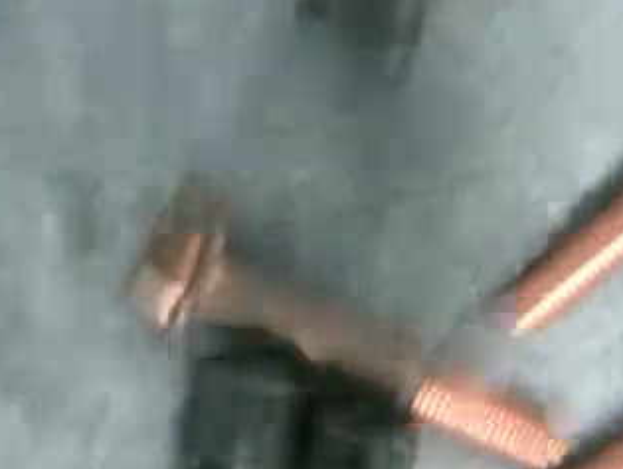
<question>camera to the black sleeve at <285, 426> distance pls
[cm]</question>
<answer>12.0 cm.</answer>
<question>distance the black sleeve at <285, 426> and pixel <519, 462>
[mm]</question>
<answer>45 mm.</answer>
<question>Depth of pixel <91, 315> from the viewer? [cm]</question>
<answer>13.4 cm.</answer>
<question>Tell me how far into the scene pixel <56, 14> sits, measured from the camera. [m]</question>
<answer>0.131 m.</answer>
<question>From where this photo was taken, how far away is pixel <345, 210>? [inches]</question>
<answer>5.5 in.</answer>
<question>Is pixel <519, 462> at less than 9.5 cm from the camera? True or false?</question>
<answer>False.</answer>
